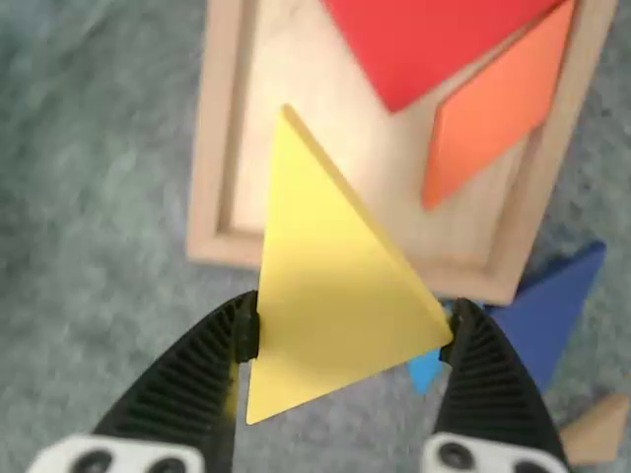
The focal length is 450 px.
Input: Estimate the camera's range to the point at [377, 115].
Output: ~157 millimetres
Input: How far away does the point at [36, 182] sit from the point where this was shot?
Output: ~167 millimetres
Input: How much deeper does the point at [53, 328] sit in the image than the point at [175, 426]?
Output: ~105 millimetres
Input: Guess how far the point at [61, 82] is from the lens.
Output: ~159 millimetres
Input: I'd like to know the distance between the point at [61, 82] and the point at [21, 305].
Output: ~91 millimetres
Input: Taking depth into account, what's the distance between the point at [394, 75] and the point at [53, 328]?
Output: ~167 millimetres
Input: How far is the point at [21, 305] from where the picture was taken?
Output: ~182 millimetres
Input: Quick one: depth of the point at [394, 75]?
Output: ~149 millimetres
